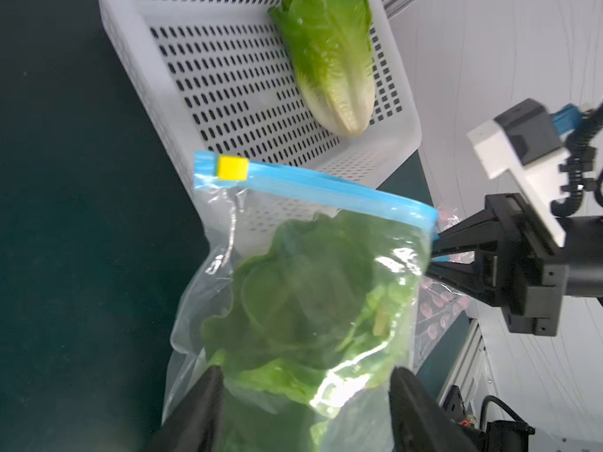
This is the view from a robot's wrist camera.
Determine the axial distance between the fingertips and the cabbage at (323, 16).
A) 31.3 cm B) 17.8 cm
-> A
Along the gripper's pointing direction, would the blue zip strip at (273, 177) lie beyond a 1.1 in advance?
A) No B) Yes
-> B
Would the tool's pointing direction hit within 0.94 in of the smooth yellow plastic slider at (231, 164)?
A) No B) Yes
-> A
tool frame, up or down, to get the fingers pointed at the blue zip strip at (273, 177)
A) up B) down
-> A
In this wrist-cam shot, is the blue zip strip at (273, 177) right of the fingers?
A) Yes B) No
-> B
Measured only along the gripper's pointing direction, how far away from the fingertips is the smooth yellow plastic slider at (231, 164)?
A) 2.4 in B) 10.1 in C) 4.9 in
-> A
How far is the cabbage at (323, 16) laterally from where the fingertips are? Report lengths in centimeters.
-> 1.6 cm to the right
